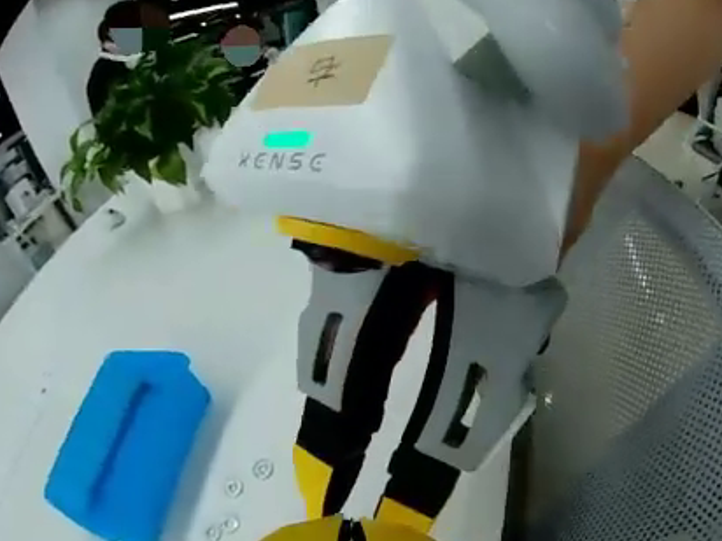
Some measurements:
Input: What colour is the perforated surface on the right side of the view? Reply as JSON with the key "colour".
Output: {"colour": "grey"}
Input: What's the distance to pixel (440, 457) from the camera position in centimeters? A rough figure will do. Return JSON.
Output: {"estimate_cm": 10}
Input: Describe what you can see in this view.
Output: A white gripper device marked XENSE, with grey, black and yellow fingers, is held over a white table. A blue object and a few small ring-shaped items lie on the table. Behind them are a leafy green plant and people in the background, and a perforated grey surface is at the right.
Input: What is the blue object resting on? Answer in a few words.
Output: the white table
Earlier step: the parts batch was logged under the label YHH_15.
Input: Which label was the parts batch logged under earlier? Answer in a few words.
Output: YHH_15
